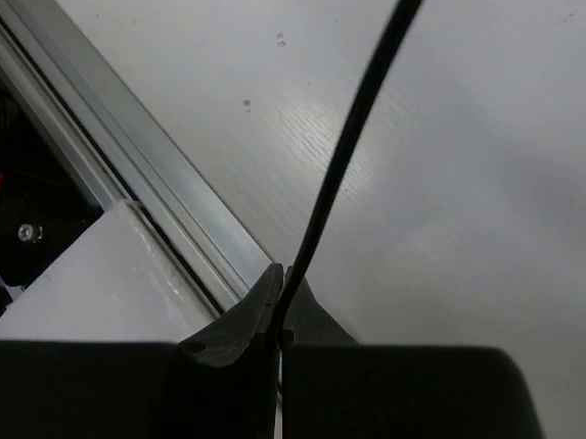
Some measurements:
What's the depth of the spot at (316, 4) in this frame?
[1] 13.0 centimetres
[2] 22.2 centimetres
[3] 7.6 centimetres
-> [2] 22.2 centimetres
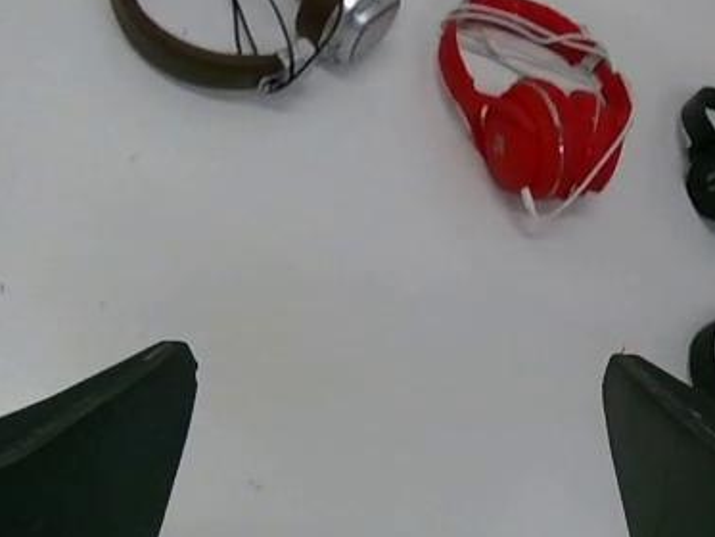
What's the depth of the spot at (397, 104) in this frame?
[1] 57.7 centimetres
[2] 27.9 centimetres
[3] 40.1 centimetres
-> [1] 57.7 centimetres
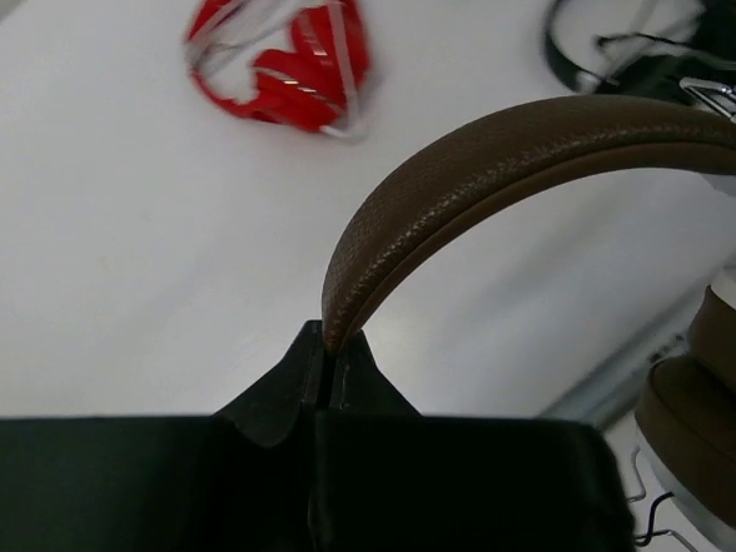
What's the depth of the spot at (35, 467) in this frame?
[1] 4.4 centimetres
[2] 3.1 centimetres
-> [2] 3.1 centimetres
